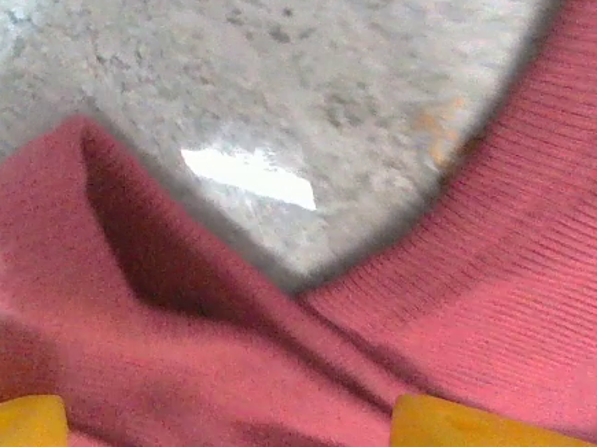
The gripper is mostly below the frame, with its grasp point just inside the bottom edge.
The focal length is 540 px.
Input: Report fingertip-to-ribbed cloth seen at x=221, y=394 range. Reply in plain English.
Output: Straight-line range from the fingertips to the ribbed cloth: 0.017 meters.
